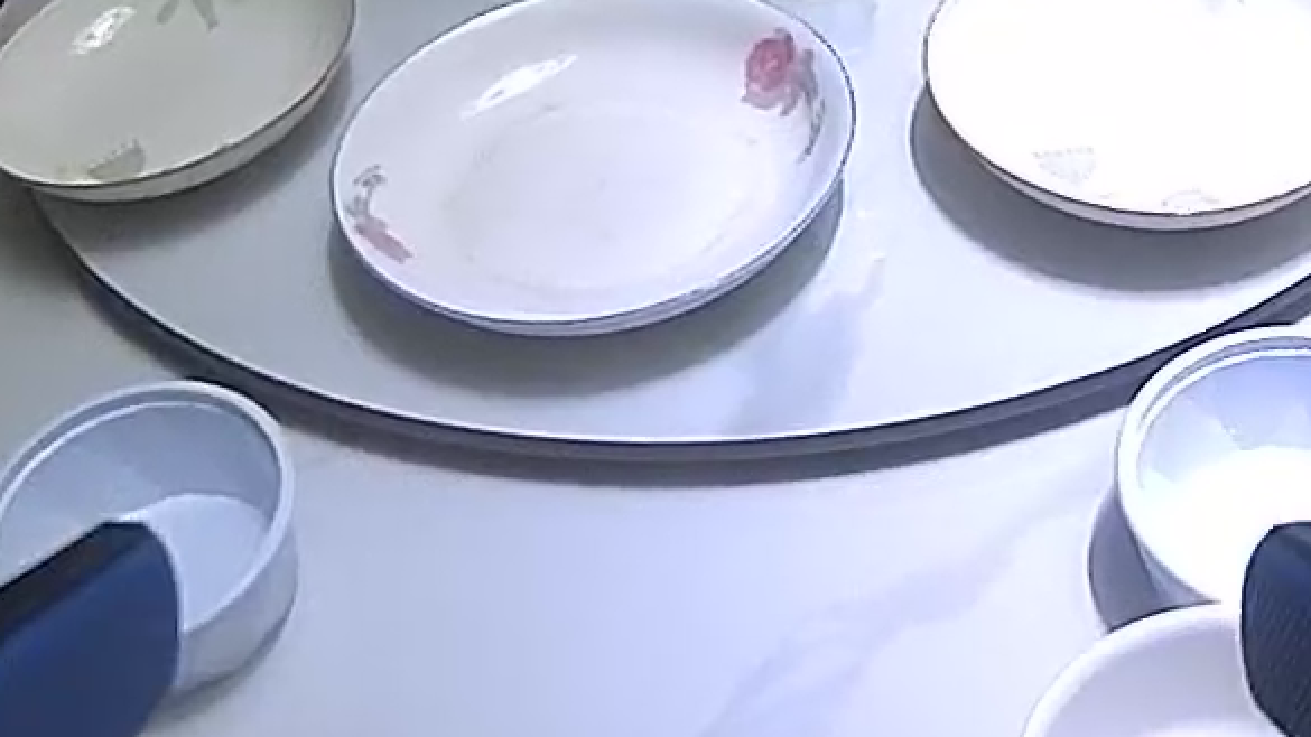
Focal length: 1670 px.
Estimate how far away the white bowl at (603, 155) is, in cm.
64.3
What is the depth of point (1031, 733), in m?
0.43
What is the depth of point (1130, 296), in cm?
58.8
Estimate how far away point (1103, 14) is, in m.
0.70
